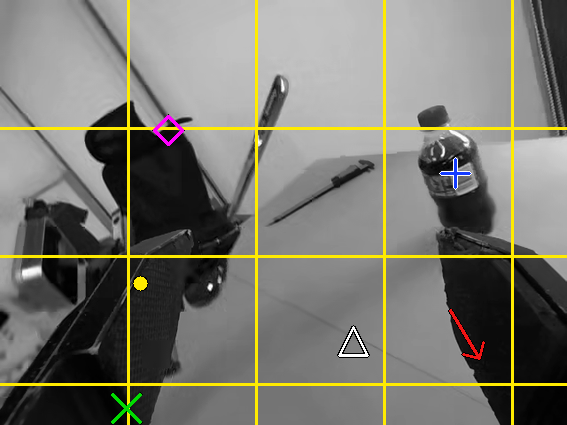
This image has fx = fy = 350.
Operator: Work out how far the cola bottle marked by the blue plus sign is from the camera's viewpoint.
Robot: roughly 347 mm
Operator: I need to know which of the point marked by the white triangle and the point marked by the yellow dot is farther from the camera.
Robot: the point marked by the white triangle
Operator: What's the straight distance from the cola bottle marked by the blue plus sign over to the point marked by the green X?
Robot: roughly 358 mm
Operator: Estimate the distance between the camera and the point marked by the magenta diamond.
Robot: roughly 1078 mm
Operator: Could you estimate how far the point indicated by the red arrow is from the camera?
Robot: roughly 77 mm
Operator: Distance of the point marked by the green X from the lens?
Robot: roughly 62 mm
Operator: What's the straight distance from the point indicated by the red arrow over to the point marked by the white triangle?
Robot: roughly 301 mm
